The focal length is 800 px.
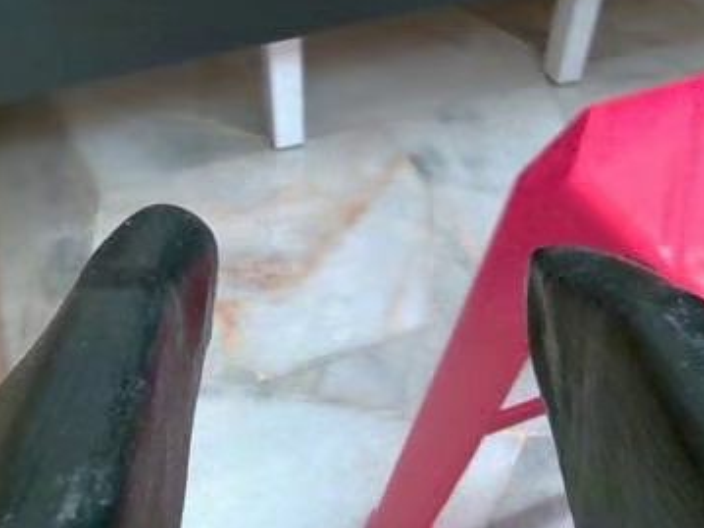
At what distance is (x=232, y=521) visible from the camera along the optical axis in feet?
2.190

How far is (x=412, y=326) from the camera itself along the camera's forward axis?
805mm

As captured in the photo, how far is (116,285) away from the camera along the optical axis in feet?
0.246

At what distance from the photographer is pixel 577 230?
0.301 m

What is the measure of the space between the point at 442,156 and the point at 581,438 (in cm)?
89.5

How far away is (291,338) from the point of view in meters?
0.791

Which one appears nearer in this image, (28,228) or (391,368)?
(391,368)

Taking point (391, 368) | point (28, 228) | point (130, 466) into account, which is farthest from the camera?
point (28, 228)

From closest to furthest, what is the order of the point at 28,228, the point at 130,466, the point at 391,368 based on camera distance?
1. the point at 130,466
2. the point at 391,368
3. the point at 28,228

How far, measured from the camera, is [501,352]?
38.3 centimetres

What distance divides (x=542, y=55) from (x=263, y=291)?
0.556 metres

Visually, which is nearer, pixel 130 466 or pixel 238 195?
pixel 130 466

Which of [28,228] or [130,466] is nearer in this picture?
[130,466]

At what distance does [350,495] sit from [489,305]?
0.360 meters

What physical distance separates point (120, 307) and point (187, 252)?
0.017 metres

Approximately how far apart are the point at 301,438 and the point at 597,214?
0.480 m

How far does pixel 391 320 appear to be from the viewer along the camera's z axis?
81.0 cm

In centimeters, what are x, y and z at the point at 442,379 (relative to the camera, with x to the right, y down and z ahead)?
(4.9, 6.4, 44.9)

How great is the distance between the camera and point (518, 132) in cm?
100.2

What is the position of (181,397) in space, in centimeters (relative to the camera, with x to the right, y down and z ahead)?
(-1.8, 1.4, 8.2)

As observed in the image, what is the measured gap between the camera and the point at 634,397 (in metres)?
0.073

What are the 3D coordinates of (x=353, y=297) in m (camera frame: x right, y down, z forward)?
(0.001, 0.034, 0.827)

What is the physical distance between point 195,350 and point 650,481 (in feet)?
0.164
